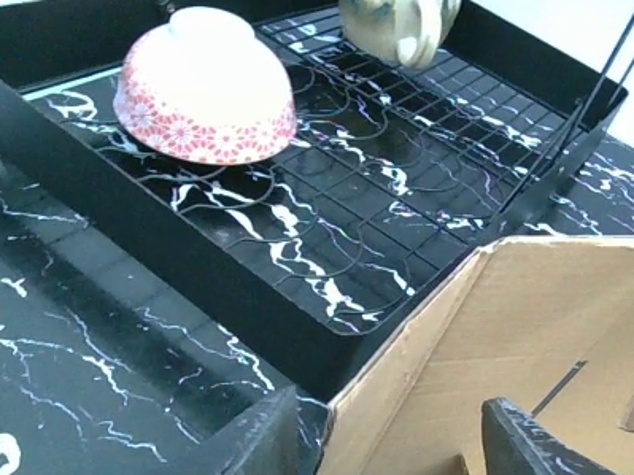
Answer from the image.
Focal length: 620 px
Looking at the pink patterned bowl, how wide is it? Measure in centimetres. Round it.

around 10 centimeters

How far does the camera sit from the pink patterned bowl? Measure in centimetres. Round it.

around 36 centimeters

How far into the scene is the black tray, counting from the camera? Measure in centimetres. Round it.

around 39 centimeters

